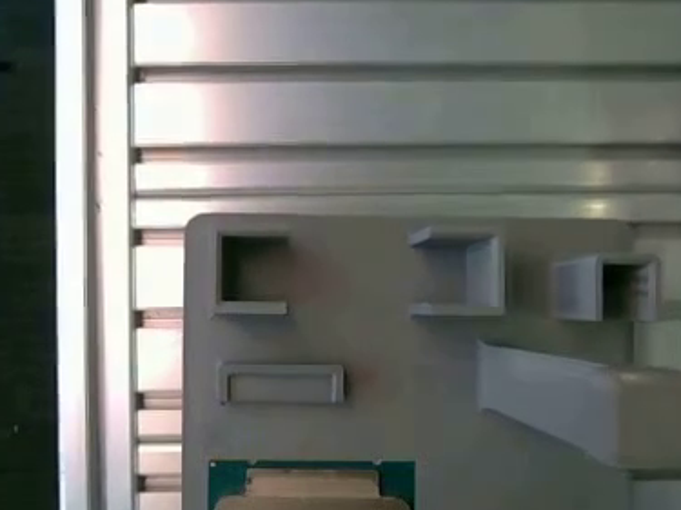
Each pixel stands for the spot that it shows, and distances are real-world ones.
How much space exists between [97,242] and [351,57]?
0.503ft

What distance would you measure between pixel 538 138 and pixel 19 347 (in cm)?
98.6

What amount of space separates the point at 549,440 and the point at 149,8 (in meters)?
0.29

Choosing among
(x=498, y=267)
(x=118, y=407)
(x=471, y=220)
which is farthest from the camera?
(x=471, y=220)

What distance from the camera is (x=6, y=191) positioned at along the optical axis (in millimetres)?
1124

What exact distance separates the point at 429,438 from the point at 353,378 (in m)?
0.05

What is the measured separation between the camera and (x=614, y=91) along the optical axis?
0.37 m

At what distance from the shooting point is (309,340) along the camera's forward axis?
1.118ft

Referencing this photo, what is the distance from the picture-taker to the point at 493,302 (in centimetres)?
31.5

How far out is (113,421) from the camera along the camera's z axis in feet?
1.10

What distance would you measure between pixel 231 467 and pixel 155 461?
0.19 metres

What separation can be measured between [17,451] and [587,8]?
1.06 m

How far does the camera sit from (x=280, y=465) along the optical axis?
0.17 meters

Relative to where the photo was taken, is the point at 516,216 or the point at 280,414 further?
the point at 516,216

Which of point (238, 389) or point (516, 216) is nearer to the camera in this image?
point (238, 389)

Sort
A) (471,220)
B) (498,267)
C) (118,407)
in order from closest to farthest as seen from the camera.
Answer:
(498,267) < (118,407) < (471,220)

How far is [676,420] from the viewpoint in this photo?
21.4 centimetres

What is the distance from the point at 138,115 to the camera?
34.7cm

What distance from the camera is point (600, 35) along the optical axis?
0.37m

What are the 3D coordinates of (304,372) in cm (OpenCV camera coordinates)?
(-1.7, 5.4, 32.9)

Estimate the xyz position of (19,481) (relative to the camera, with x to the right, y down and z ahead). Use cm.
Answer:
(-51.7, 36.6, 109.6)

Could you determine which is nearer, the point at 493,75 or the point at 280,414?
the point at 280,414

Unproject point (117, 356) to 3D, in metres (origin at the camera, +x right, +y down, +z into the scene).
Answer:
(-0.107, 0.049, 0.336)
